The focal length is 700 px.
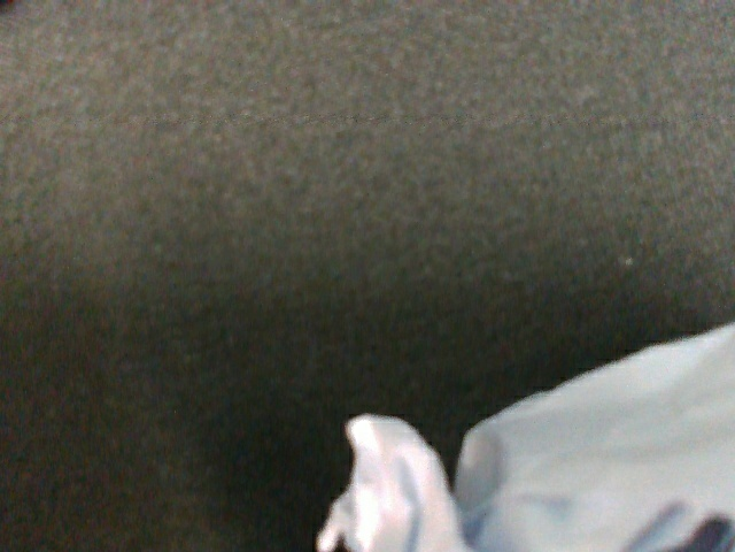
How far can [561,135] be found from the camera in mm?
80

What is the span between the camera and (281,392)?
0.08 metres

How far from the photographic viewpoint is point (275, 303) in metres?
0.08

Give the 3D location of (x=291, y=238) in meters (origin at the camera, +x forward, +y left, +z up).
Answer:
(0.081, 0.009, 0.004)

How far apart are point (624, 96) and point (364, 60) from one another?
3.0 centimetres

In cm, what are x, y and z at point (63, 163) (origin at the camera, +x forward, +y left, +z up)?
(8.1, 3.5, 1.3)

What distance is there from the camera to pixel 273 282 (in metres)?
0.08

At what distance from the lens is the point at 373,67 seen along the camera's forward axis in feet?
0.27

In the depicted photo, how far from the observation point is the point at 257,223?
81mm

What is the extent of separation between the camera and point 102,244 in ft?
0.27

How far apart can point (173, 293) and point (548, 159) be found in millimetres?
46

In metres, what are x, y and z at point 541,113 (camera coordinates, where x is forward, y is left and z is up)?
(0.080, -0.020, 0.019)

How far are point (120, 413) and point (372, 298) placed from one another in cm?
3.2

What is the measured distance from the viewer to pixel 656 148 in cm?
8.0

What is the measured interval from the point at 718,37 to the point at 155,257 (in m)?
0.07

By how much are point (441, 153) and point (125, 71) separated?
38mm

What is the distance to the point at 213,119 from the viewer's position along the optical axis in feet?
0.27
